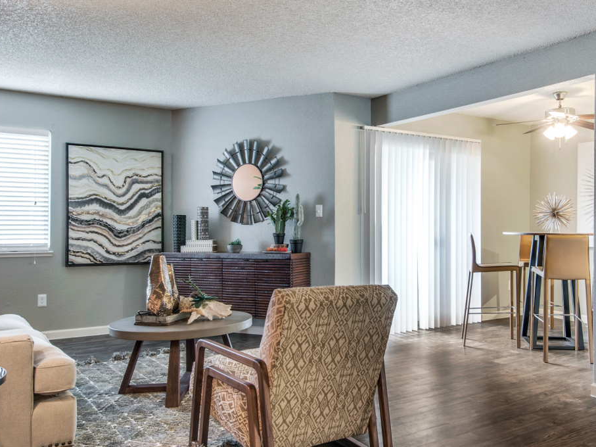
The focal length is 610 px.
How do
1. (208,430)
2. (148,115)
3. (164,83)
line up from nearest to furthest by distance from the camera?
(208,430) → (164,83) → (148,115)

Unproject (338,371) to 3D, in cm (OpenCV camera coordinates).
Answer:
(15, 53, 221)

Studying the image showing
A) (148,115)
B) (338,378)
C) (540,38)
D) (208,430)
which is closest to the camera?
(338,378)

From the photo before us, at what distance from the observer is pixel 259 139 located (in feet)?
18.6

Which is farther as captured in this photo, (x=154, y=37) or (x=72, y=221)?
(x=72, y=221)

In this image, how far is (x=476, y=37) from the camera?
11.6ft

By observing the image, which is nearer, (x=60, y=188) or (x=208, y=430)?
(x=208, y=430)

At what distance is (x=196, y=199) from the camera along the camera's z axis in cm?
604

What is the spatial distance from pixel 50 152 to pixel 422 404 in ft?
13.2

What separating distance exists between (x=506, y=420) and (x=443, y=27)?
2.15 metres

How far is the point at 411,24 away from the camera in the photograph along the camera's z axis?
3380mm

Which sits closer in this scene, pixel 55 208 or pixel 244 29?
pixel 244 29

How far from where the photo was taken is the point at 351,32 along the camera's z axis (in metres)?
3.57

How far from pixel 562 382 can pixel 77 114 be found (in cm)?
461

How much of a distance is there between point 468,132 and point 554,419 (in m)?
3.70

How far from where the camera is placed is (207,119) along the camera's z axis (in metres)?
5.99

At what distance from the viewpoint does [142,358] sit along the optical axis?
14.6 ft

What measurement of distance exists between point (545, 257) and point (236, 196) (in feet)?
9.34

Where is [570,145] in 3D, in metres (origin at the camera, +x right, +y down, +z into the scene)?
(2.75, -0.79, 5.90)

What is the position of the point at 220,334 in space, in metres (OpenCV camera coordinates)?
(-0.37, 0.54, 3.08)

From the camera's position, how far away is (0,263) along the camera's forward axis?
548 cm

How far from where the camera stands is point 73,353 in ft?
16.1

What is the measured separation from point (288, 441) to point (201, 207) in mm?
3938
